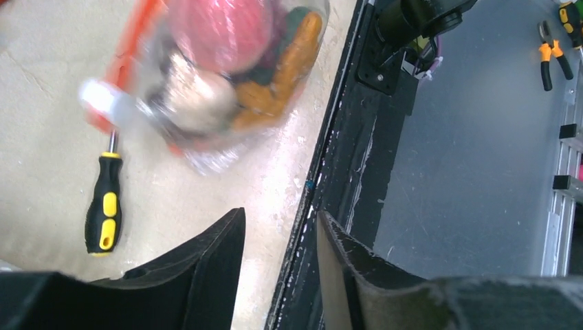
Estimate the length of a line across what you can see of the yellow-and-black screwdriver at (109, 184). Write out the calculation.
Real size ≈ 12.2 cm
Edge pixels: (97, 256), (117, 139)
Size in pixels = √((117 − 97)² + (256 − 139)²) = 119 px
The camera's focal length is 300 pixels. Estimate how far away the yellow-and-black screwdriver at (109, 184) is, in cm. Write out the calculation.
Depth = focal length × real size / size in pixels = 300 × 12.2 / 119 = 30.8 cm
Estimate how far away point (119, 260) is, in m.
0.313
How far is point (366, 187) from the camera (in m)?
0.429
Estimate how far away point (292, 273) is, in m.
0.383
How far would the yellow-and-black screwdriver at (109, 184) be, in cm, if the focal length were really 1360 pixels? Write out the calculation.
Depth = focal length × real size / size in pixels = 1360 × 12.2 / 119 = 139.4 cm
